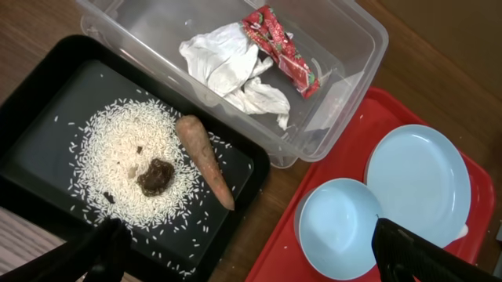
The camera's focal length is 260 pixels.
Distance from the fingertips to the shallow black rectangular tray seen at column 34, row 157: 30 cm.
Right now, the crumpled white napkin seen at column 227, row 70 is 26 cm from the gripper tips.
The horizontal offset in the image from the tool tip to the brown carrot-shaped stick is 5 cm to the left.
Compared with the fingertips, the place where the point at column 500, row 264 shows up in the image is lower.
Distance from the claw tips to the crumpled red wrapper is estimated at 29 cm.
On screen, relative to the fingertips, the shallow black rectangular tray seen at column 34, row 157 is higher.
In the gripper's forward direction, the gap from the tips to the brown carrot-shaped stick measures 19 cm.
